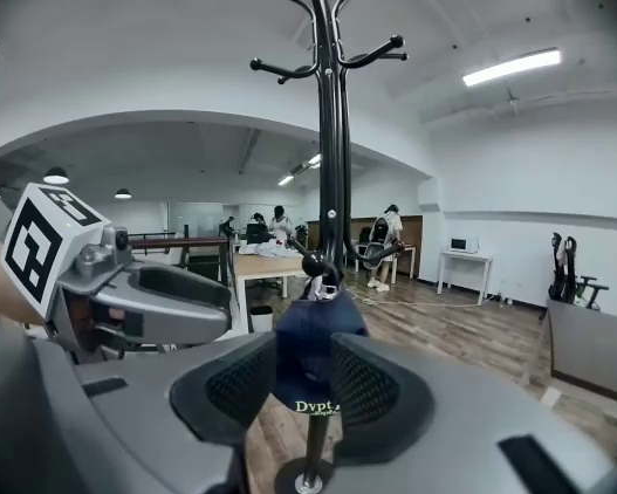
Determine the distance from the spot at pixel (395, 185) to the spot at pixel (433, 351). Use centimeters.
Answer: My estimate is 355.5 centimeters.
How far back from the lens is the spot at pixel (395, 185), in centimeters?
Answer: 380.4 centimeters or so.
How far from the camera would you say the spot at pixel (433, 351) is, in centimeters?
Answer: The spot at pixel (433, 351) sits about 132.5 centimeters away.
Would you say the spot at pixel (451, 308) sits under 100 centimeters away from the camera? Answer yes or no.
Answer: No.
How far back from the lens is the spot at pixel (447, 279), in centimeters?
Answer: About 294.4 centimeters from the camera.
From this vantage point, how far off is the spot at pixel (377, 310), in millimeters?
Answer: 2261 millimeters from the camera.
